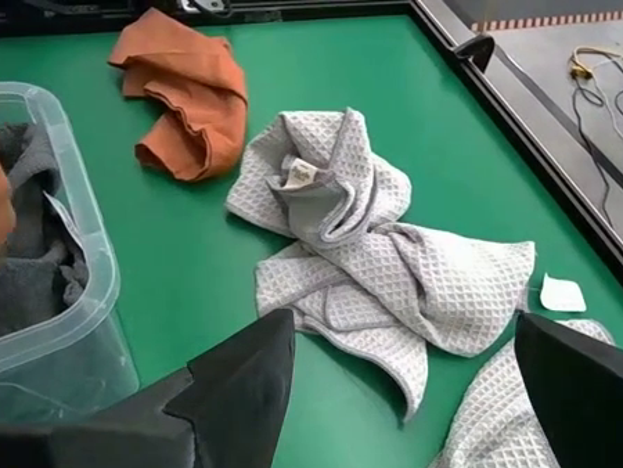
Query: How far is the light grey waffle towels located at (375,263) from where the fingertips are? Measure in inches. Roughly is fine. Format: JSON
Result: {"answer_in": 11}
